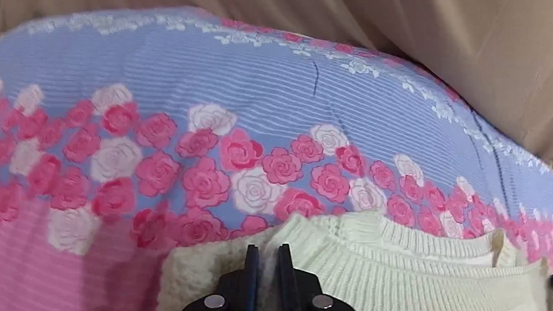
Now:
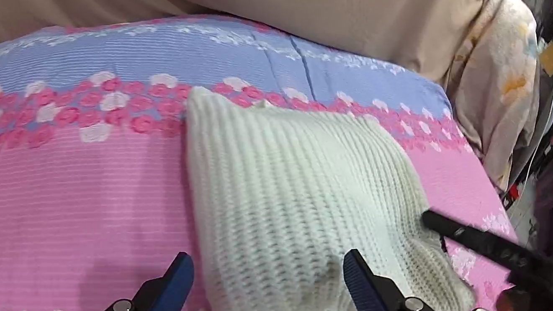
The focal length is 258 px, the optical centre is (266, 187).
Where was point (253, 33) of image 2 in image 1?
[449, 102]
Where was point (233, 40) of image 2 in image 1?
[447, 115]
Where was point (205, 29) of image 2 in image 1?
[423, 91]
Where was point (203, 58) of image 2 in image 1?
[434, 140]
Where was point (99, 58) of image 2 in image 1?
[315, 97]
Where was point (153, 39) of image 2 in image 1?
[379, 89]
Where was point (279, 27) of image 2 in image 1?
[466, 99]
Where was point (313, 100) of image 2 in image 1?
[508, 214]
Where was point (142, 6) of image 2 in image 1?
[329, 22]
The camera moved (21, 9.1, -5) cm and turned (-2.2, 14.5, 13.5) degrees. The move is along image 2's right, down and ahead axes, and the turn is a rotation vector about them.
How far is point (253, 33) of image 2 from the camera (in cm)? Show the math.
Match in image 1: (449, 102)
Lens distortion: too large to triangulate
Depth by eye ~ 46.5 cm
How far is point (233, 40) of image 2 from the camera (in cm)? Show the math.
Match in image 1: (447, 115)
Lens distortion: too large to triangulate
Depth by eye ~ 40.1 cm
